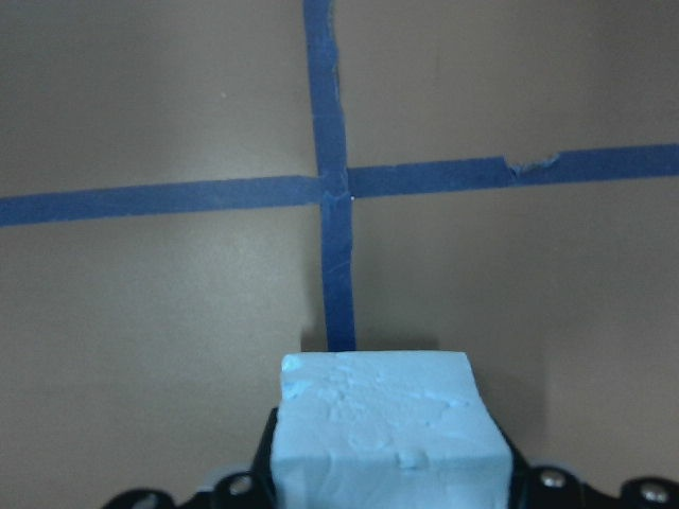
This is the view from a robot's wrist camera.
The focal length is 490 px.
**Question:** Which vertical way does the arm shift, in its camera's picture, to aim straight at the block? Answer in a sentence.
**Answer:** Head up to aim at the block.

